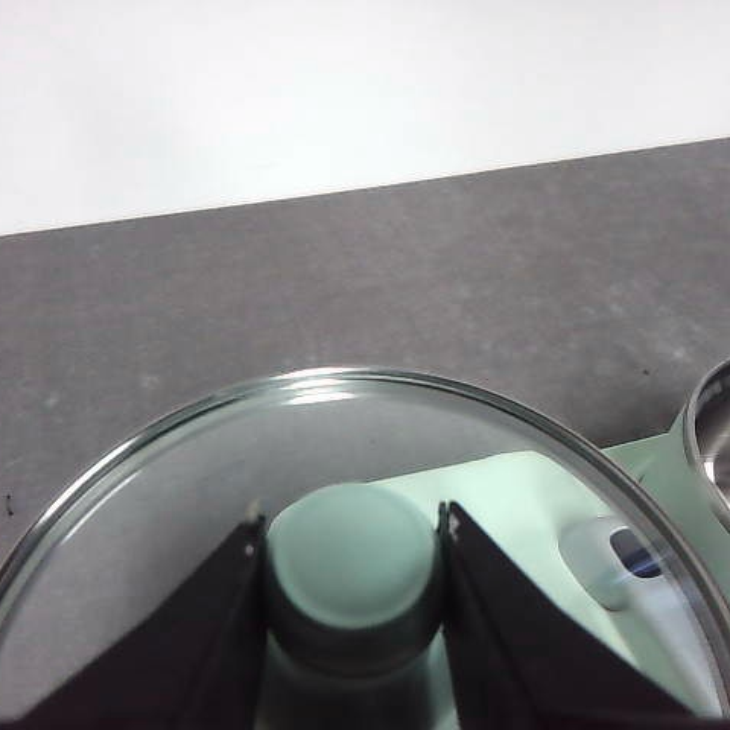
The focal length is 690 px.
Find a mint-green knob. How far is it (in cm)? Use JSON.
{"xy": [353, 581], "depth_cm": 10.6}
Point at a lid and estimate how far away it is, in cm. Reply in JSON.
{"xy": [425, 441], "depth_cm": 18.6}
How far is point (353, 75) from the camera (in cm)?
59.5
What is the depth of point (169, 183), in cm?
61.2
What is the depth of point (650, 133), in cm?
75.5
